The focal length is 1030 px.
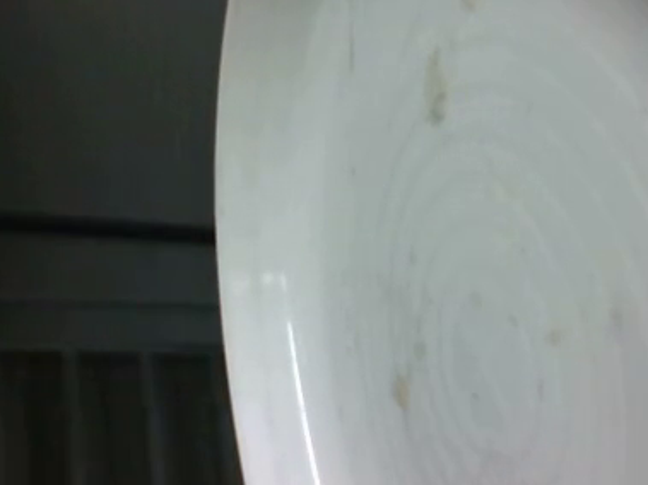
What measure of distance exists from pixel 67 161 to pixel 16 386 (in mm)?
113

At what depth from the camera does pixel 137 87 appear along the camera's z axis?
0.494 metres

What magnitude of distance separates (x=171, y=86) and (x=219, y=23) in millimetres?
52

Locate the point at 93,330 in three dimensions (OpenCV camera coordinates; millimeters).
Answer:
(-91, 35, 414)

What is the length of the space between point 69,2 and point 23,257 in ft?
0.468

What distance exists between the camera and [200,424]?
0.409 m

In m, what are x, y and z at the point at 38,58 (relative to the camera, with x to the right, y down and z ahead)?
(-0.130, -0.084, 0.482)

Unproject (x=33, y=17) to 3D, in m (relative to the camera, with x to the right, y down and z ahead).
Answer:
(-0.135, -0.105, 0.492)

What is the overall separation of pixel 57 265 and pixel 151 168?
6.7 centimetres

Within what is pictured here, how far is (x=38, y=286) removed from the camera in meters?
0.425

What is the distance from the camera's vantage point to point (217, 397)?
0.417 metres

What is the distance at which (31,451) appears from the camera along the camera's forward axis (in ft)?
1.253

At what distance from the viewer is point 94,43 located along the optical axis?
1.633ft

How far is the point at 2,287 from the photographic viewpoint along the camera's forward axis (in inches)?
16.49

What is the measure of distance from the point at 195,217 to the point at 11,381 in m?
0.115

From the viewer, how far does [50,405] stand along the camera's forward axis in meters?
0.392

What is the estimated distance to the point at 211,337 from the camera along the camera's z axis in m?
0.427
